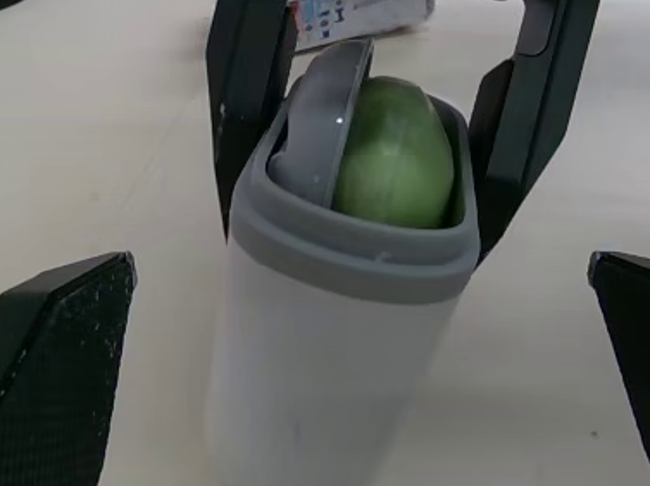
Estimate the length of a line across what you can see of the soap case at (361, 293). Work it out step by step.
True size ≈ 4.0 cm
Endpoints: (228, 232), (443, 331)
Size in the image = √((443 - 228)² + (331 - 232)²) = 237 px
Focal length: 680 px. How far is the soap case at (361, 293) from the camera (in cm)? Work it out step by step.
Distance = focal length · true size / size in the image = 680 · 4.0 / 237 = 11.5 cm
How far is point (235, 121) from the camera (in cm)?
13.2
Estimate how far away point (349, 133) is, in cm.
11.6
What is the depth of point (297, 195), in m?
0.11
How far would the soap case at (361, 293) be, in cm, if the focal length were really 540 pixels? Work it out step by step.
Distance = focal length · true size / size in the image = 540 · 4.0 / 237 = 9.1 cm
